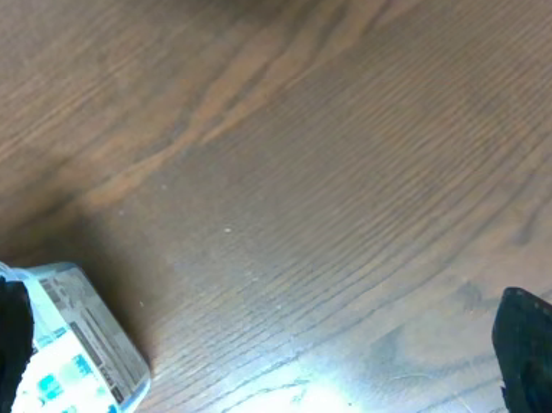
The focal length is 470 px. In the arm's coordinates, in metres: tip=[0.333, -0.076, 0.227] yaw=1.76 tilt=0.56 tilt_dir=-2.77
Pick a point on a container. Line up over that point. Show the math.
Container: pixel (85, 376)
Where the gripper would land: (301, 242)
Gap right in the image ≈ -0.126 m
Gap up in the image ≈ -0.077 m
Image right, in the arm's axes = (cos(yaw), sin(yaw)) = (cos(1.76), sin(1.76)) = (-0.188, 0.982)
Image up, in the arm's axes = (-sin(yaw), cos(yaw)) = (-0.982, -0.188)
Move = gap right × image right + gap up × image up = -0.126 × (-0.188, 0.982) + (-0.077) × (-0.982, -0.188) = (0.099, -0.109) m
New position = tip + move = (0.333, -0.076) + (0.099, -0.109) = (0.432, -0.185) m
Length of the move = √(0.099² + (-0.109)²) = 0.147 m
Lined up to begin with (within 0.02 m)? 0.147 ≥ 0.02, so no
